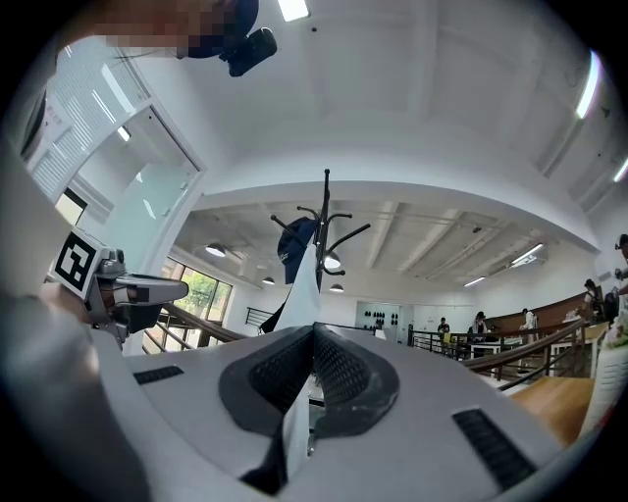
Prompt: For this image, determine the depth of the rack at (323, 230).
Response: Looks like 0.6 m.

Prompt: How far does the rack at (323, 230) sit from the point at (264, 226)?
Response: approx 3.9 m

Prompt: Is the point at (437, 237) or the point at (270, 199) the nearer one?
Response: The point at (270, 199), I think.

Prompt: does the point at (445, 239) exceed 1 m in distance from the camera
Write 1 for yes and 0 for no.
Response: 1

Prompt: Do you think the point at (392, 316) or the point at (396, 138) is closer to the camera?
Response: It looks like the point at (396, 138) is nearer.

Prompt: What's the distance to the point at (340, 188) from the camera position?
Response: Maybe 1.1 m.

Prompt: Estimate how far from the lens the point at (264, 226) is.
Response: Roughly 4.2 m from the viewpoint.

Prompt: Based on this photo, what's the distance between the point at (445, 239) and the point at (396, 138)?
Response: 3.5 m or so.

